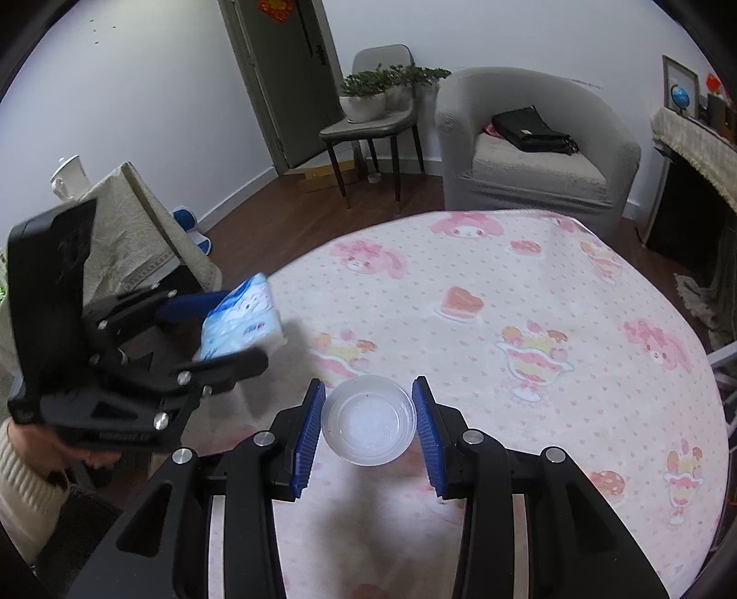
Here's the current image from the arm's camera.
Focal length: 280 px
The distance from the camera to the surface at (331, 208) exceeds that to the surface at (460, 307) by 1.26m.
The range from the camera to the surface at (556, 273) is 0.20m.
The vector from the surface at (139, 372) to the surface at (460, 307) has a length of 0.21m.
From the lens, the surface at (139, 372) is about 0.10m away.
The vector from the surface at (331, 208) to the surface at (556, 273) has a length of 1.42m.
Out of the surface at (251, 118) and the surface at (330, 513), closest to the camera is the surface at (330, 513).
